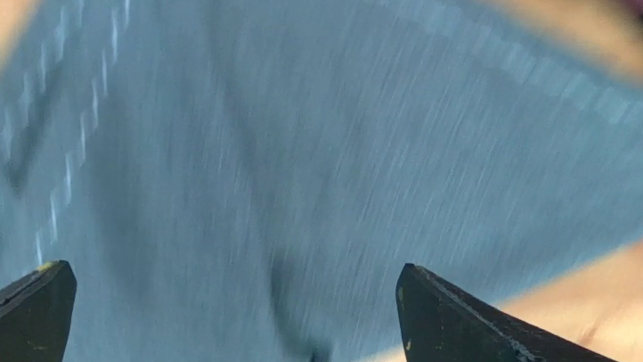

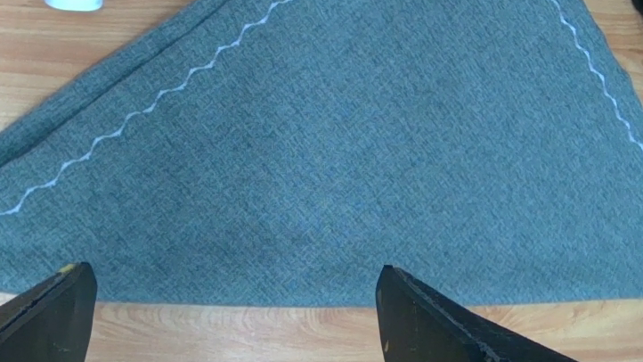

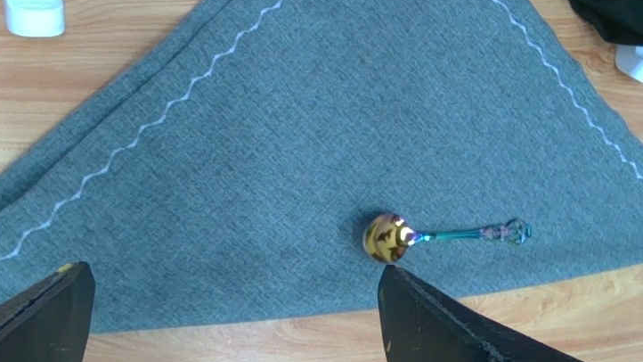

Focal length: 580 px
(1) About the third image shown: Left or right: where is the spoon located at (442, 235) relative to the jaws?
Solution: right
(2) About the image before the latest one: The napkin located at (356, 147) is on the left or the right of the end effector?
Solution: right
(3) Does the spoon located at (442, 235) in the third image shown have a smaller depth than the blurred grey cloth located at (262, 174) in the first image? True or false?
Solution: False.
